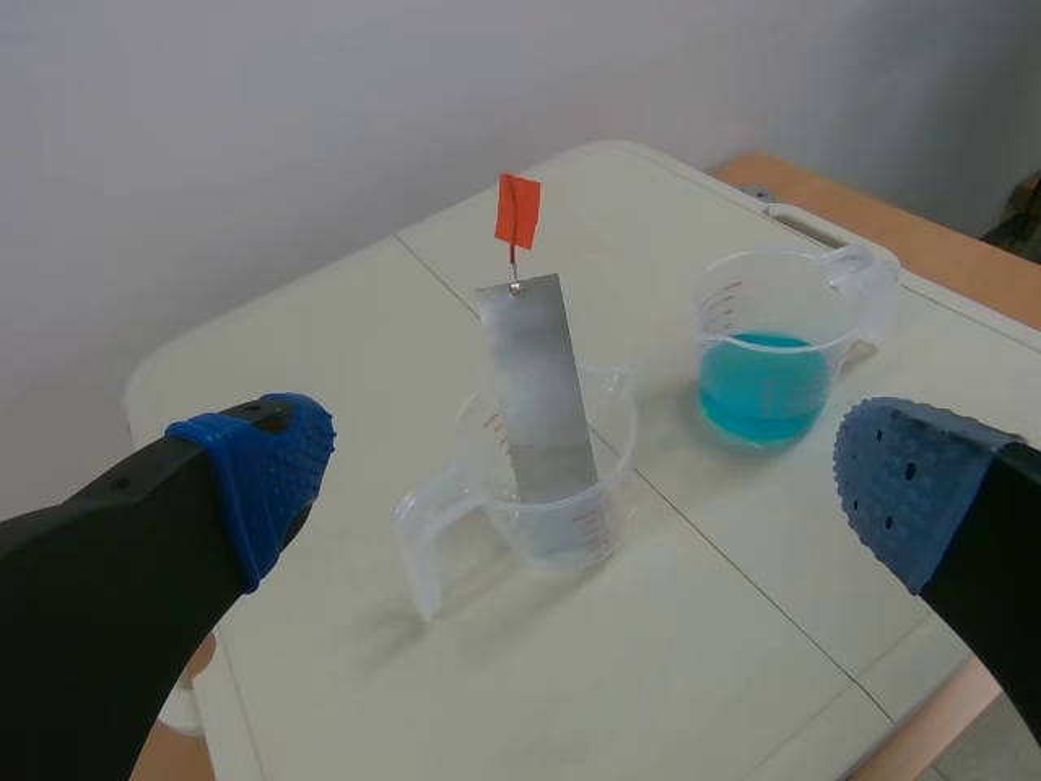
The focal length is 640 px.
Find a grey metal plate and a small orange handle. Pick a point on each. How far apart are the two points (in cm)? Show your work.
Grey metal plate: pixel (537, 409), depth ≈ 34.7 cm
Small orange handle: pixel (518, 210), depth ≈ 31.1 cm
Gap across the image ≈ 9.7 cm
Depth gap = 34.7 - 31.1 = 3.6 cm
Distance = sqrt(gap across the image^2 + depth gap^2) = sqrt(9.7^2 + 3.6^2) = 10.3 cm
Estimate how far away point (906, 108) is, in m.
1.24
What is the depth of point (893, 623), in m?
0.31
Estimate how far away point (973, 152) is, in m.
1.49
